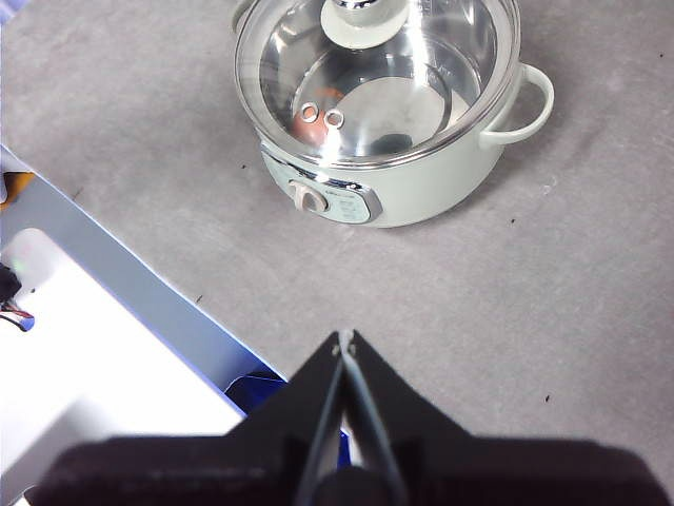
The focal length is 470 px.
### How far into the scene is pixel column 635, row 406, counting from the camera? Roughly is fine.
396 mm

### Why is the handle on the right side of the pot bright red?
The handle on the pot's right side isn't red; it's a pale, whitish colour.

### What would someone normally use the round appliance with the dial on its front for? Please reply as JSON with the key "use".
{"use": "cooking food"}

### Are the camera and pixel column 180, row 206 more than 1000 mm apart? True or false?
false

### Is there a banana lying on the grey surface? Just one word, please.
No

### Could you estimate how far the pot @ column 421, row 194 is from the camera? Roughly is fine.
405 mm

